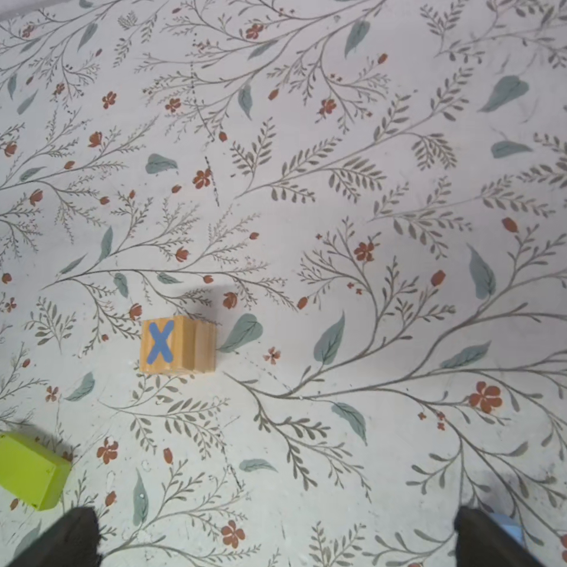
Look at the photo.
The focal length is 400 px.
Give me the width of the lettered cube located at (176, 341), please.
3.1 centimetres
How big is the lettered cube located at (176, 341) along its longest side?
4.7 centimetres
